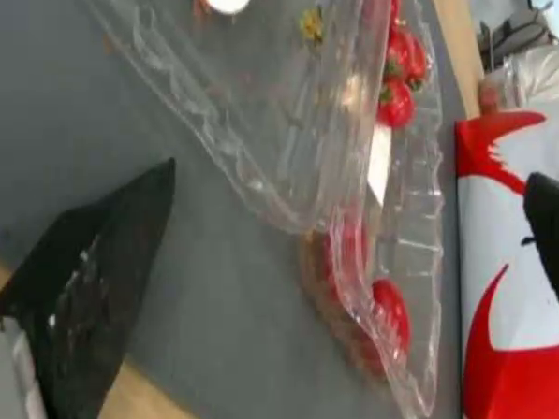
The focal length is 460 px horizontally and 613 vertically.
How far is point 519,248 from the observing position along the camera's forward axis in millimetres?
336

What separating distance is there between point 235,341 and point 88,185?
5.8 cm

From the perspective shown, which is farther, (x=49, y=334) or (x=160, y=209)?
(x=160, y=209)

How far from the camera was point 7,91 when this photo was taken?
0.093 meters

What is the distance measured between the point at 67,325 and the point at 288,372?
96mm

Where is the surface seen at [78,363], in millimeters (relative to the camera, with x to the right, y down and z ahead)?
(-35, 20, 81)

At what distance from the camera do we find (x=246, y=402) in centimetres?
14.2

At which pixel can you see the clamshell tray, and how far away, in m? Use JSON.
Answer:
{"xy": [266, 66], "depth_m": 0.169}

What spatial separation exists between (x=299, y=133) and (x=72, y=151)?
9.5 cm

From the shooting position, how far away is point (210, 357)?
0.131 m

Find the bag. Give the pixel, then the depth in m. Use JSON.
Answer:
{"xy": [537, 337], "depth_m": 0.304}

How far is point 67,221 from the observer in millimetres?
92

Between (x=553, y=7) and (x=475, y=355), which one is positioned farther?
(x=553, y=7)

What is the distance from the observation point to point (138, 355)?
11.2cm

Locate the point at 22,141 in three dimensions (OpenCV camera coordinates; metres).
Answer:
(-0.051, -0.010, 0.094)

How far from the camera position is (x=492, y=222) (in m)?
0.364

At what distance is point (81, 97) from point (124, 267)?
0.105 feet

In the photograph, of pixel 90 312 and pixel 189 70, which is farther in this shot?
pixel 189 70

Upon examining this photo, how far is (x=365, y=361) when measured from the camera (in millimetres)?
210
